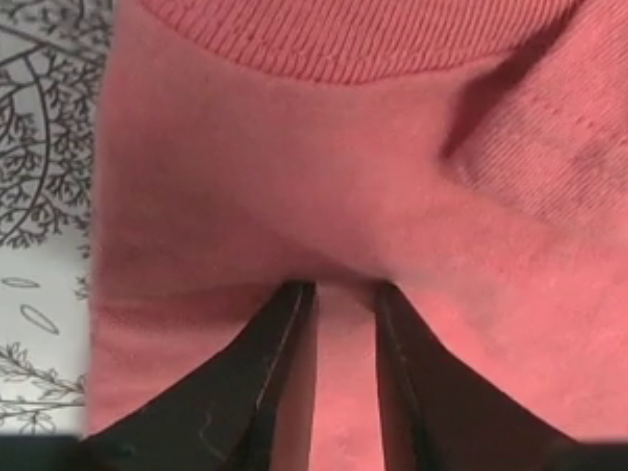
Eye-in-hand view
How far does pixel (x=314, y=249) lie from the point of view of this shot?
13.9 centimetres
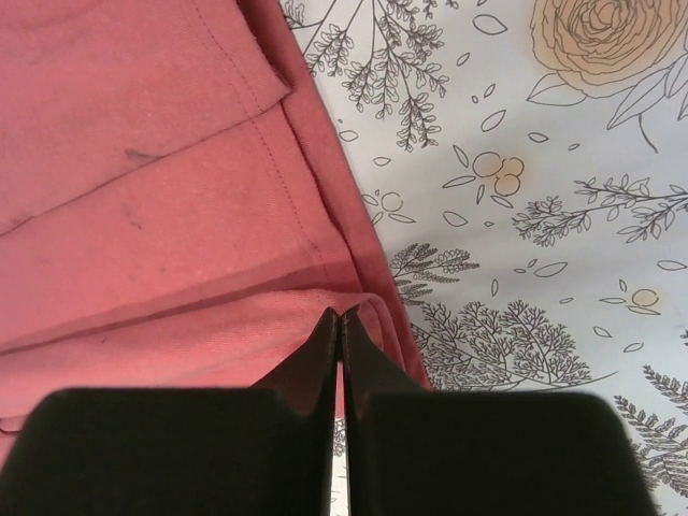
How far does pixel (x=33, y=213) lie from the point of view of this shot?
22.3 centimetres
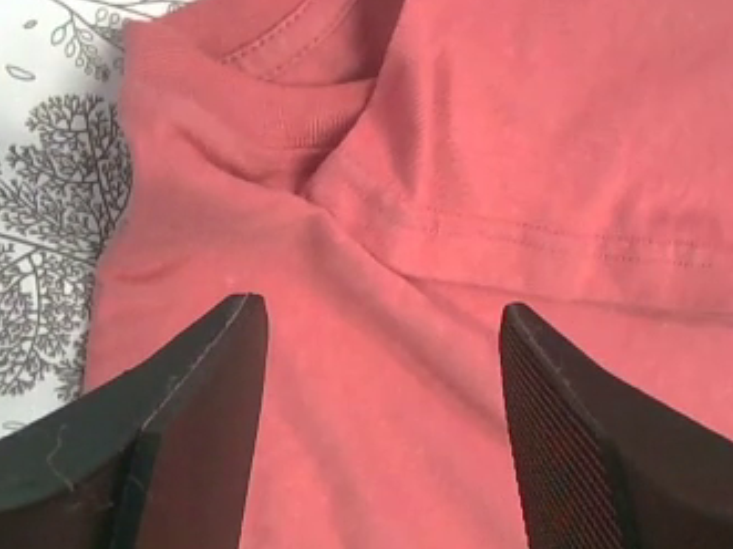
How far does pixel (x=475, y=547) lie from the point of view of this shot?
29.1 centimetres
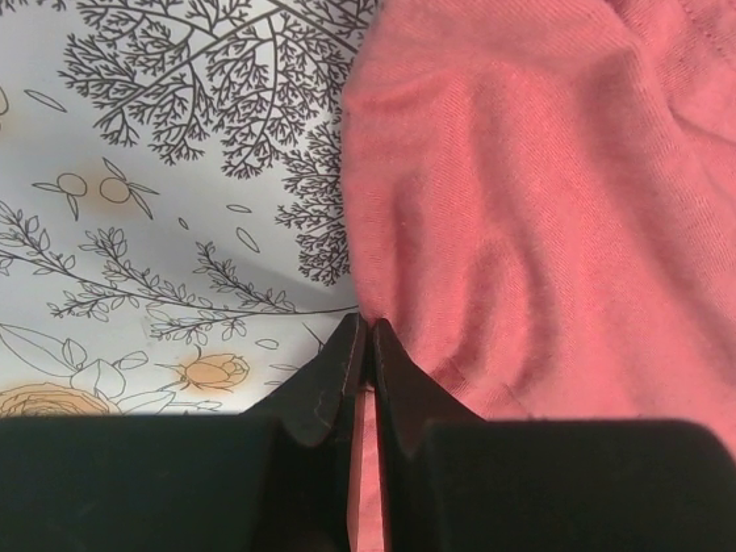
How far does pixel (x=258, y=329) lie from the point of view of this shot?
15.4 centimetres
